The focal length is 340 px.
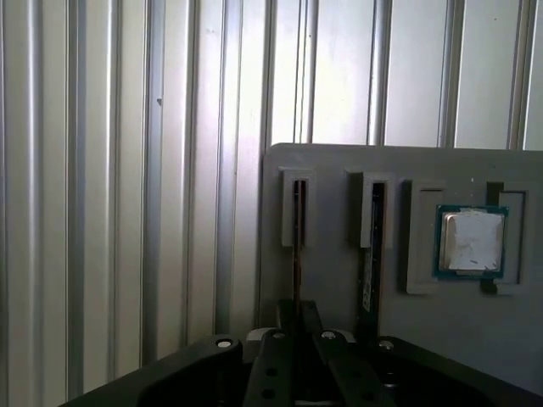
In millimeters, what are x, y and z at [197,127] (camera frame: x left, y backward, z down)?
(39, -174, -42)

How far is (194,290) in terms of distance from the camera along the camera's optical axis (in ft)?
0.590

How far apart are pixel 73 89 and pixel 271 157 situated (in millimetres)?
108

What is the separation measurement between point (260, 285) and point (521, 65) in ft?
0.591

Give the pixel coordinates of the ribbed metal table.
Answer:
(101, 170)

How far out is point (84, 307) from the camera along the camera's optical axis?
179 millimetres

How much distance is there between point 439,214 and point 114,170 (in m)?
0.166

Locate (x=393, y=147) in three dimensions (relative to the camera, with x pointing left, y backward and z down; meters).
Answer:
(-0.061, -0.167, -0.030)

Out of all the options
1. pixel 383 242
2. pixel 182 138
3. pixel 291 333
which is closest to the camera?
pixel 291 333

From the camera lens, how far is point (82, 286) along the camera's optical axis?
0.583 ft

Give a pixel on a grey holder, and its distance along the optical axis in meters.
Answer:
(338, 183), 0.166 meters

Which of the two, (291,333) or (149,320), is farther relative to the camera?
(149,320)

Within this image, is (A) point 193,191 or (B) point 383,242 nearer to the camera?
(B) point 383,242

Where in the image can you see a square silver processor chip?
(473, 242)

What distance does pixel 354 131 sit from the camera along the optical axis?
0.576 ft

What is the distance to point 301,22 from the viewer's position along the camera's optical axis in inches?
6.75

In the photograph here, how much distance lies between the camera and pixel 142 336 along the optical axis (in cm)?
18.1

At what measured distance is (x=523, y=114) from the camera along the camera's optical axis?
17.8 cm

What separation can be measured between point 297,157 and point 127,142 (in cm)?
8.8

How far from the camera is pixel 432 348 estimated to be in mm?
177
